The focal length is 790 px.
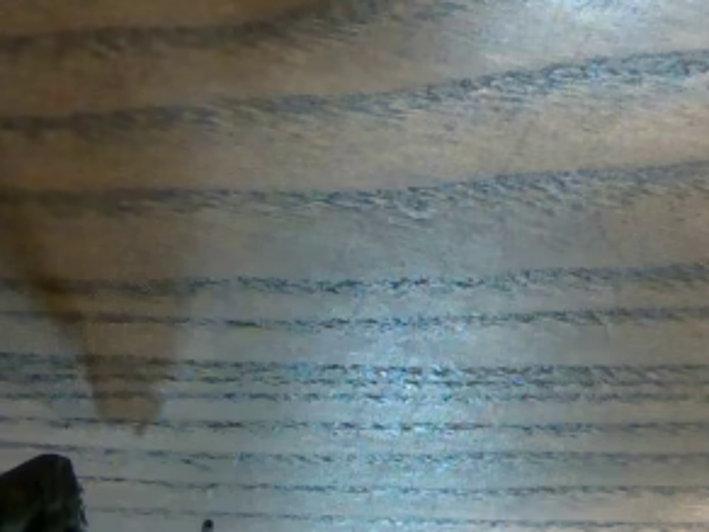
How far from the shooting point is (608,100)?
89mm

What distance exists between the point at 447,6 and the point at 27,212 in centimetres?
5.5

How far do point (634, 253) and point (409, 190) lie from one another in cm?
3.1

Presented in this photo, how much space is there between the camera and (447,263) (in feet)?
0.330

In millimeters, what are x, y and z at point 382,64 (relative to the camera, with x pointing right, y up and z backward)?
(3, 23, -88)

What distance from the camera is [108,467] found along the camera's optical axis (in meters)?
0.119

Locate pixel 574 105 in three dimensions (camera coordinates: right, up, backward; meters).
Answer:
(0.026, 0.019, -0.089)

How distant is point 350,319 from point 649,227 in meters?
0.041

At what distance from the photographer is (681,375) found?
109mm

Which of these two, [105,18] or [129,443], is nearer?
[105,18]

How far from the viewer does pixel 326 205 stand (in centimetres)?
9.7

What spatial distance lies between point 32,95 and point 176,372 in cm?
4.0

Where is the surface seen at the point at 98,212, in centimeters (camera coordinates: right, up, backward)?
(-3.0, 0.7, -9.8)

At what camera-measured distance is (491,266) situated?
0.101 m

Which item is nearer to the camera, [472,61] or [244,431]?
[472,61]

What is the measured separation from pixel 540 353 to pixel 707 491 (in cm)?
4.1

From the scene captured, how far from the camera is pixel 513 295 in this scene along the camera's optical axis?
103 mm

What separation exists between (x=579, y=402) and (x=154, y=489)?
0.206ft

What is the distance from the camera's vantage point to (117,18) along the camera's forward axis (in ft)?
0.285

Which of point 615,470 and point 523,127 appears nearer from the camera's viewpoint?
point 523,127

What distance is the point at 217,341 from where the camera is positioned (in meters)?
0.108
